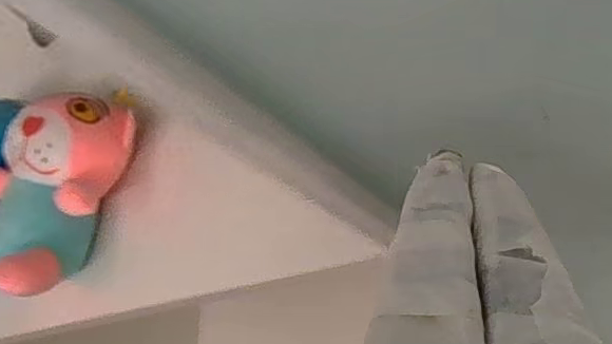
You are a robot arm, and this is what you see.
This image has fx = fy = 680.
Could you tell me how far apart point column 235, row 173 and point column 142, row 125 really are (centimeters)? 14.0 centimeters
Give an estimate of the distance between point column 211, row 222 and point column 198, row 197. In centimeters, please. 3.1 centimeters
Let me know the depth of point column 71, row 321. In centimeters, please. 58.6 centimeters
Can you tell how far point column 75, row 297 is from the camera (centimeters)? 60.0 centimeters
